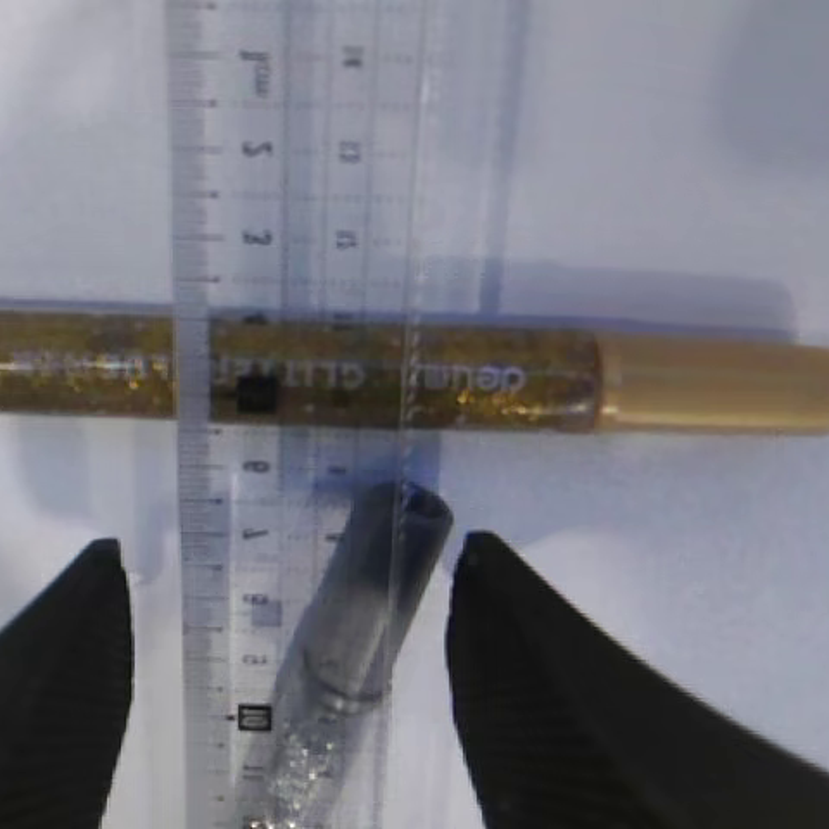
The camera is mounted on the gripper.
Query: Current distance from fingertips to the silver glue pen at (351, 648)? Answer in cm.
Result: 1.7 cm
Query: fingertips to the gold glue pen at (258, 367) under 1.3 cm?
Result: no
